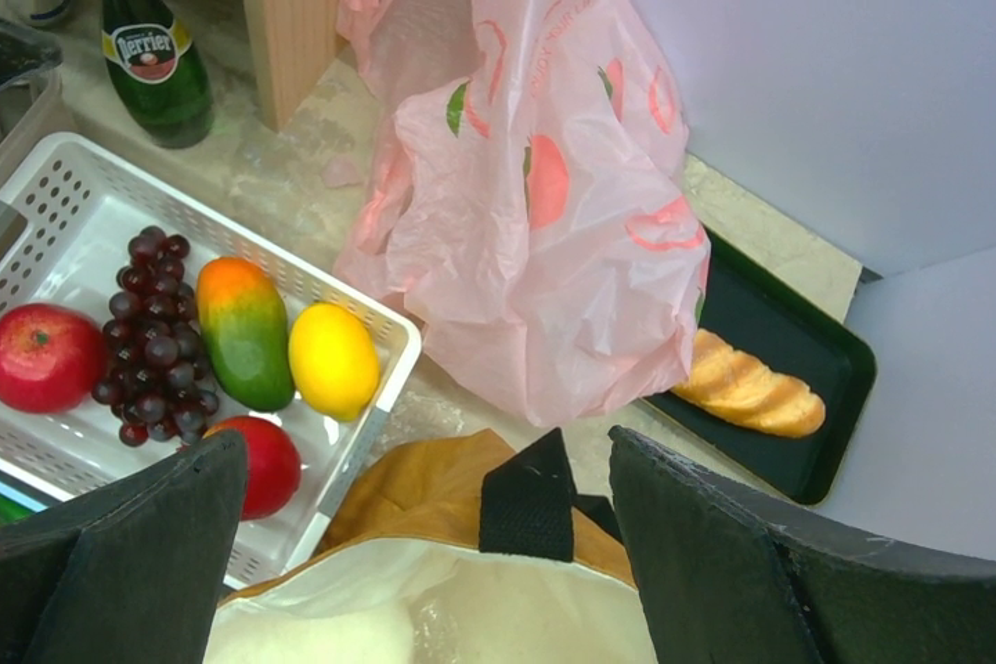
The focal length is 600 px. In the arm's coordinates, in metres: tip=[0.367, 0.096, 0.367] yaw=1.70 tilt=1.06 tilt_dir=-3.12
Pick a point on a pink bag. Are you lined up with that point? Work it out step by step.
Pink bag: at (529, 241)
Where the gripper would land if lowered vertically: (359, 469)
Offset right in the image ≈ 0.095 m
Offset up in the image ≈ 0.136 m
Image right, in the arm's axes = (cos(yaw), sin(yaw)) = (cos(1.70), sin(1.70)) = (-0.129, 0.992)
Image up, in the arm's axes = (-sin(yaw), cos(yaw)) = (-0.992, -0.129)
Move = offset right * image right + offset up * image up = 0.095 * (-0.129, 0.992) + 0.136 * (-0.992, -0.129) = (-0.147, 0.077) m
Goal = tip + move = (0.367, 0.096) + (-0.147, 0.077) = (0.220, 0.173) m
Length of the move = sqrt((-0.147)^2 + 0.077^2) = 0.166 m
Lined up (within 0.02 m)? 0.166 >= 0.02, so no
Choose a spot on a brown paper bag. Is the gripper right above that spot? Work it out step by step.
Brown paper bag: at (487, 591)
Where the gripper would land if lowered vertically: (359, 469)
Offset right in the image ≈ 0.110 m
Offset up in the image ≈ -0.094 m
Image right, in the arm's axes = (cos(yaw), sin(yaw)) = (cos(1.70), sin(1.70)) = (-0.129, 0.992)
Image up, in the arm's axes = (-sin(yaw), cos(yaw)) = (-0.992, -0.129)
Move = offset right * image right + offset up * image up = 0.110 * (-0.129, 0.992) + (-0.094) * (-0.992, -0.129) = (0.079, 0.121) m
Goal = tip + move = (0.367, 0.096) + (0.079, 0.121) = (0.446, 0.217) m
Length of the move = sqrt(0.079^2 + 0.121^2) = 0.145 m
Lined up (within 0.02 m)? 0.145 >= 0.02, so no
